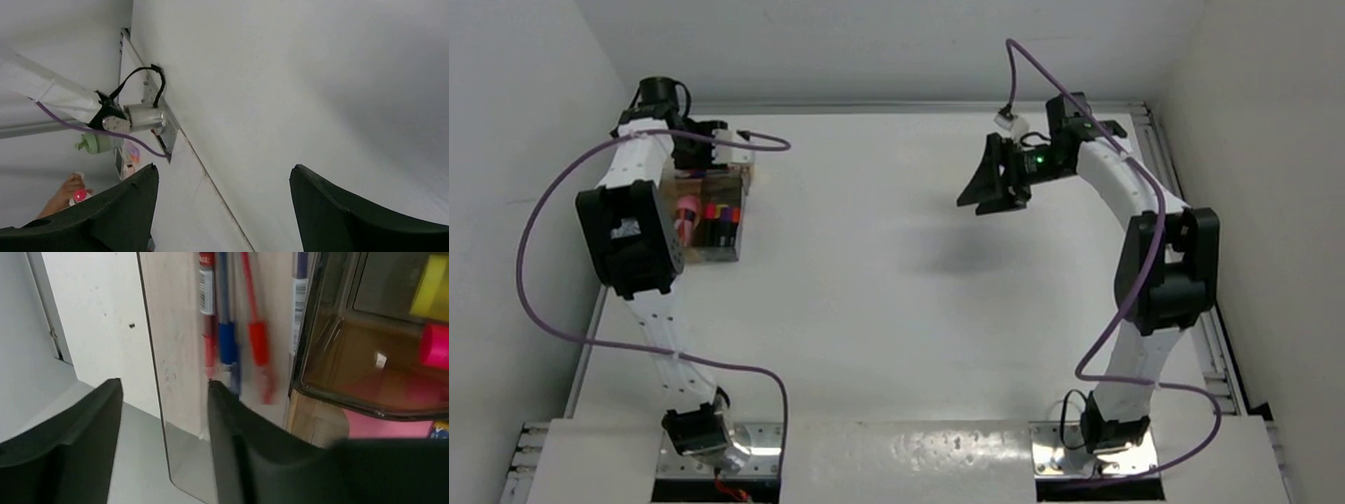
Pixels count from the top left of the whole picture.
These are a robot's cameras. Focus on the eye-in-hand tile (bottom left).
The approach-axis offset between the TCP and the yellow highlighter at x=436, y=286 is 0.022 metres.
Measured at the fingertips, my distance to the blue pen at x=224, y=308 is 0.085 metres.
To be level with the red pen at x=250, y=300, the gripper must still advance 0.072 metres.
